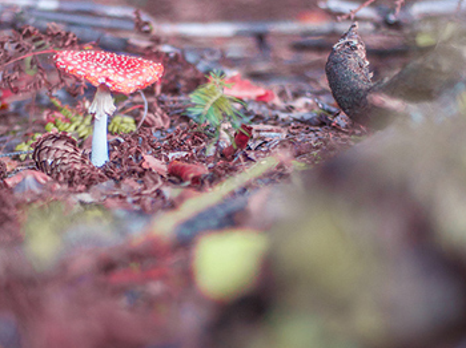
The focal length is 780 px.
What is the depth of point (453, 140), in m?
0.453
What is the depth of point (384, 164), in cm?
44.7
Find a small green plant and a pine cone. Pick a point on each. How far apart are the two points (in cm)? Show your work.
Small green plant: at (215, 104), depth ≈ 74.2 cm
Pine cone: at (64, 161), depth ≈ 67.8 cm
Offset across the image ≈ 14.4 cm
Depth offset = 74.2 - 67.8 = 6.4 cm
Straight-line distance = √(offset across the image² + depth offset²) = √(14.4² + 6.4²) = 15.8 cm
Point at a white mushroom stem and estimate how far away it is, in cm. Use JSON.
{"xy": [101, 124], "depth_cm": 70.6}
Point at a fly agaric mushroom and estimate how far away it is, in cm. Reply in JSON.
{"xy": [105, 83], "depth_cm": 66.2}
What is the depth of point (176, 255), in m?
0.490
